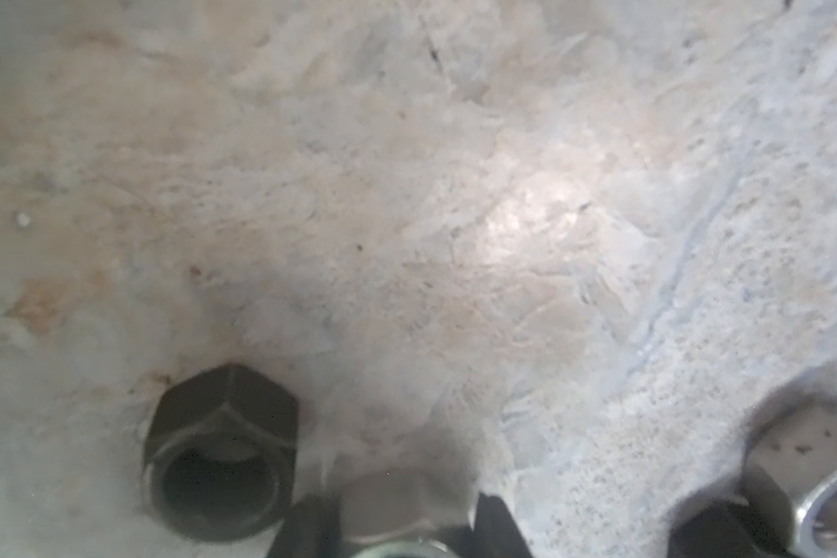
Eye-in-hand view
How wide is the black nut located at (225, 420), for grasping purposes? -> My estimate is 2.0 centimetres.
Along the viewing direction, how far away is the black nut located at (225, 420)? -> Around 7.2 centimetres.
